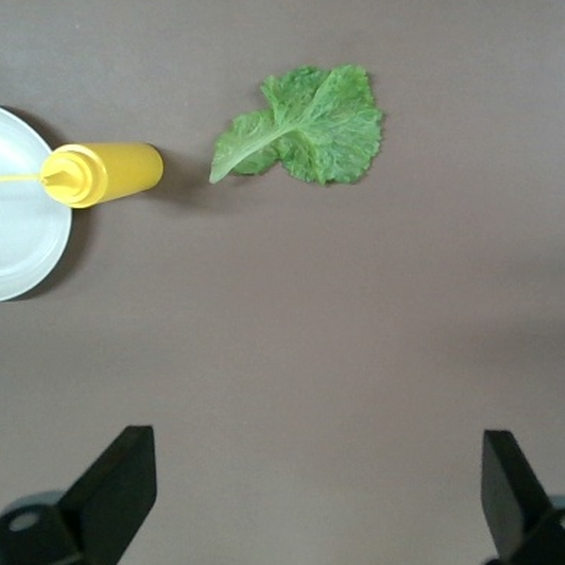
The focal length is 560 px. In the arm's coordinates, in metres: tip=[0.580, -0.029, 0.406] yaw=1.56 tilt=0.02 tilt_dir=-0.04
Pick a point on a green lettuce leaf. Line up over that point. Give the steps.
Green lettuce leaf: at (320, 127)
Spot straight below the gripper: (346, 243)
Offset right in the picture: about -0.022 m
Offset up in the picture: about 0.114 m
Picture right, in the arm's axes = (cos(yaw), sin(yaw)) = (cos(1.56), sin(1.56)) = (0.011, 1.000)
Picture up, in the arm's axes = (-sin(yaw), cos(yaw)) = (-1.000, 0.011)
Move = offset right * picture right + offset up * picture up = -0.022 * (0.011, 1.000) + 0.114 * (-1.000, 0.011) = (-0.114, -0.021) m
New position = tip + move = (0.580, -0.029) + (-0.114, -0.021) = (0.466, -0.050) m
Distance to move = sqrt((-0.114)^2 + (-0.021)^2) = 0.116 m
Already lined up (within 0.02 m)? 0.116 >= 0.02, so no
